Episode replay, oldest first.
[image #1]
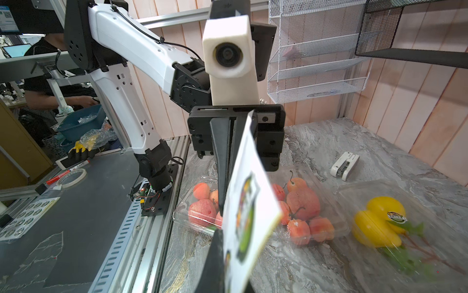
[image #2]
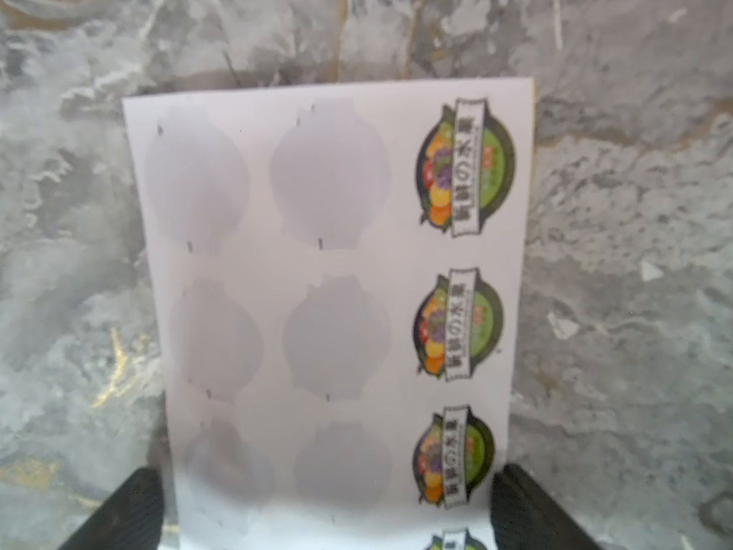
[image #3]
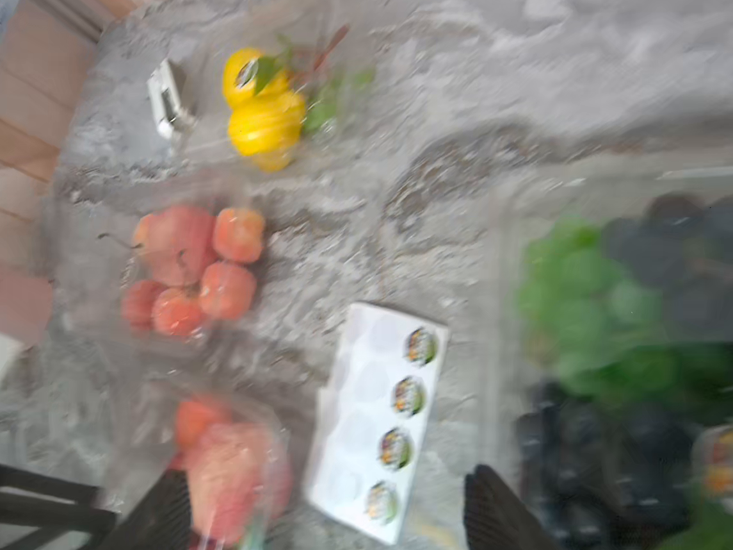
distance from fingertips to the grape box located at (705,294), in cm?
14.3
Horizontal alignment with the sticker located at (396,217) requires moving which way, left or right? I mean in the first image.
right
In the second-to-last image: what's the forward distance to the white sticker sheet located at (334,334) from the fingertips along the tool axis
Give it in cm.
0.8
